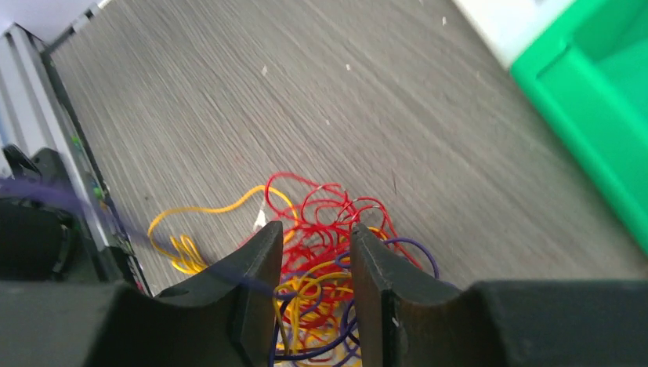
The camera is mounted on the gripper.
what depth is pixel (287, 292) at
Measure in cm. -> 21.3 cm
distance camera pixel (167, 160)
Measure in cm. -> 27.7 cm
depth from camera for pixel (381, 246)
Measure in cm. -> 11.1 cm
